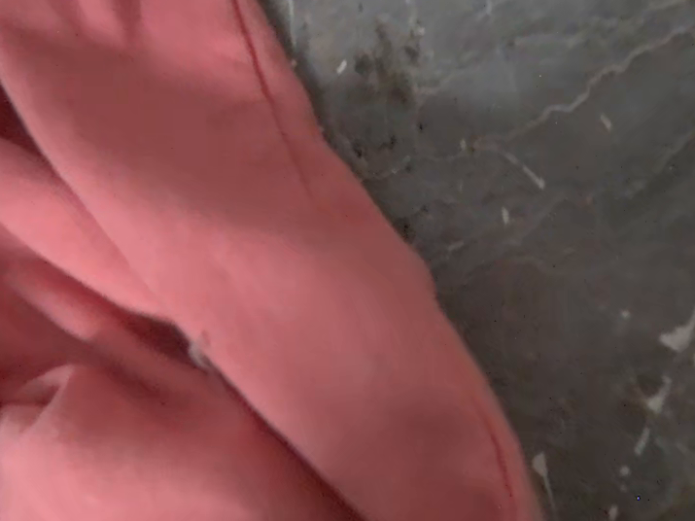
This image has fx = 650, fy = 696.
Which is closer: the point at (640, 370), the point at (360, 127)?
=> the point at (640, 370)
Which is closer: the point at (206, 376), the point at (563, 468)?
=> the point at (563, 468)
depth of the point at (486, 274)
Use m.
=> 0.11m
